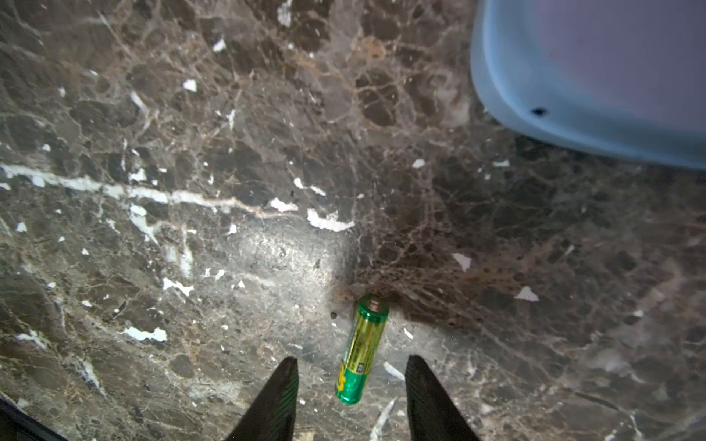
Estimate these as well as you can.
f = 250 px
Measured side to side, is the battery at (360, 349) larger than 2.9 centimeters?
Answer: no
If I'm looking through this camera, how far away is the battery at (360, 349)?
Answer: Along the camera's viewing axis, the battery at (360, 349) is 10.8 centimeters out.
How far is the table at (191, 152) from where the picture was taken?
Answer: The table at (191, 152) is at a depth of 11.3 centimeters.
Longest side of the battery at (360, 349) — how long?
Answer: End to end, the battery at (360, 349) spans about 5.0 centimeters.
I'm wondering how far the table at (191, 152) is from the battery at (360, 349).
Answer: The 3D distance between the battery at (360, 349) and the table at (191, 152) comes to 11.2 centimeters.
